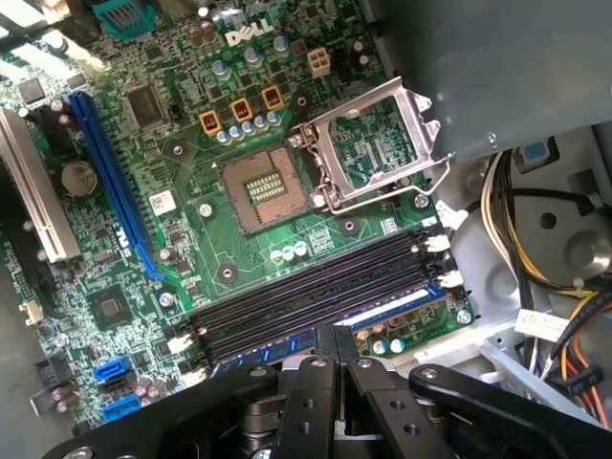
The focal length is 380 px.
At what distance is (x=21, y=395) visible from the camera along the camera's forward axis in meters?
0.20

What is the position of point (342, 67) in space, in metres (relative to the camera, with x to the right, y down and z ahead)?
(0.020, -0.092, 0.207)

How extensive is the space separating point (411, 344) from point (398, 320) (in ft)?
0.07

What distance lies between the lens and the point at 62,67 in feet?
0.68

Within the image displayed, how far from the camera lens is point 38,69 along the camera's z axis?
208mm

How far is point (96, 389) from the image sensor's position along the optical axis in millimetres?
221

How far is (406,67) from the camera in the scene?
20.1 cm

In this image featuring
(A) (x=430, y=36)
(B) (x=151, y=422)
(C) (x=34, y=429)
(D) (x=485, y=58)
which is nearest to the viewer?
(B) (x=151, y=422)

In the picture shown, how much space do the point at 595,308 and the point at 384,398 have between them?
0.14 meters

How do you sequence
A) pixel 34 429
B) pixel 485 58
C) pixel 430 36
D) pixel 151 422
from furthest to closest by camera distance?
pixel 34 429 > pixel 430 36 > pixel 485 58 > pixel 151 422

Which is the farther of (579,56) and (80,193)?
(80,193)

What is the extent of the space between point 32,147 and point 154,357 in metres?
0.14

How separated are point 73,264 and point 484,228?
0.24 metres

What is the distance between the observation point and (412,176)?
0.21 meters

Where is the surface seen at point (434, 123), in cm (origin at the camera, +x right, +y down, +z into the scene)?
(6.2, -5.4, 18.4)

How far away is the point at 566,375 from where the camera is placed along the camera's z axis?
196 mm

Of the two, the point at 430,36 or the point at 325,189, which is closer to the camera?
the point at 430,36

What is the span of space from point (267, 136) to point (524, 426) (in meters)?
0.17

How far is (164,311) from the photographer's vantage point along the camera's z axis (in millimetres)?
218

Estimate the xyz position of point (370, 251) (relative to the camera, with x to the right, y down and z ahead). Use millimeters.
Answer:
(35, 10, 211)

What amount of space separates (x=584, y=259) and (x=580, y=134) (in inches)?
2.97

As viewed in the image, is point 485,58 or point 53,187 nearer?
point 485,58

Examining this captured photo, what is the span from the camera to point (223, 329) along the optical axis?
21.3 cm
